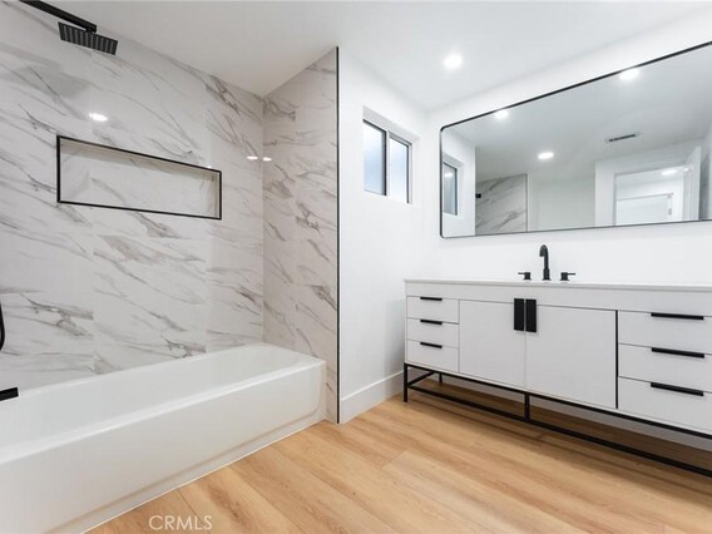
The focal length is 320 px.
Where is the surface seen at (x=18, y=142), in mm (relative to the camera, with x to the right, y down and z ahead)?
(-1777, -656, 1664)

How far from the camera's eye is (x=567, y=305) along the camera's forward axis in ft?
5.84

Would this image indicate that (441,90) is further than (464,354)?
Yes

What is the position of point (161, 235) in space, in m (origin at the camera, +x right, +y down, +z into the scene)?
(-1.34, -0.22, 2.19)

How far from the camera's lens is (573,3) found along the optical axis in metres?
1.76

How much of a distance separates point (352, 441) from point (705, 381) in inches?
67.3

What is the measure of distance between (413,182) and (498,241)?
2.96 ft

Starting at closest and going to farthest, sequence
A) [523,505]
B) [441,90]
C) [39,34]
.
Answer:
[523,505] → [39,34] → [441,90]

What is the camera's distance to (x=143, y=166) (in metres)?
2.15

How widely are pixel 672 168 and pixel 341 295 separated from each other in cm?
211

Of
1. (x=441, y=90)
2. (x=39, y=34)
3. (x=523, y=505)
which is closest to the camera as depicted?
(x=523, y=505)

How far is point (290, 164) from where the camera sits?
8.15ft

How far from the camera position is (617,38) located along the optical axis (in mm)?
2004

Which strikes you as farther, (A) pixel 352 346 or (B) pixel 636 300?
(A) pixel 352 346

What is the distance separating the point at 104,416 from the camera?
73.3 inches

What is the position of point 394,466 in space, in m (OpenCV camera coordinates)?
(0.20, 1.04, 1.67)

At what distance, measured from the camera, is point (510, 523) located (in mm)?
1297

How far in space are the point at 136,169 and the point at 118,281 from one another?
2.45 feet

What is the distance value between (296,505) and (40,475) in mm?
951

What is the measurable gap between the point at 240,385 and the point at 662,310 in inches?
83.6

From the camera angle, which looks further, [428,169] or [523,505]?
[428,169]

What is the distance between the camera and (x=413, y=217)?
2858 millimetres

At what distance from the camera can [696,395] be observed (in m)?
1.43
